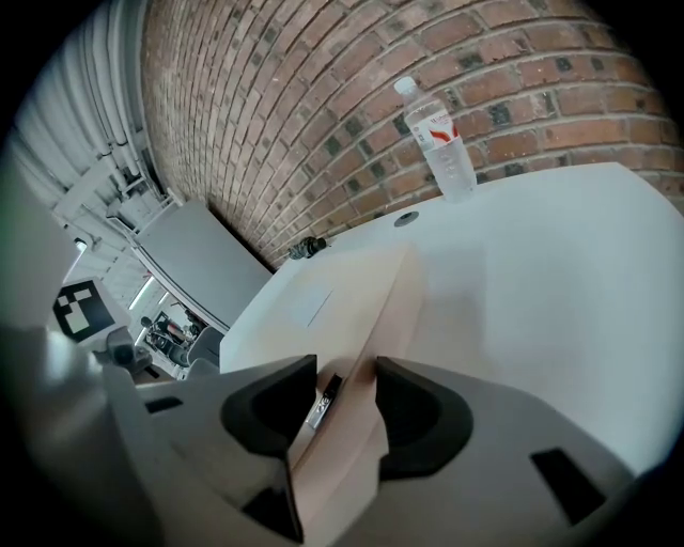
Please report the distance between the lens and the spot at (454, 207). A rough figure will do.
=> About 25 cm.
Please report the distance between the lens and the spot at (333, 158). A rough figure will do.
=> About 38 cm.
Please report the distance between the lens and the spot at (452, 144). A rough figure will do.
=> About 18 cm.
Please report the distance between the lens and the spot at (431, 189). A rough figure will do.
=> About 32 cm.
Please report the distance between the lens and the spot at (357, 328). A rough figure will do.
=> About 11 cm.
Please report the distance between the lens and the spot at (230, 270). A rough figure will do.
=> About 98 cm.
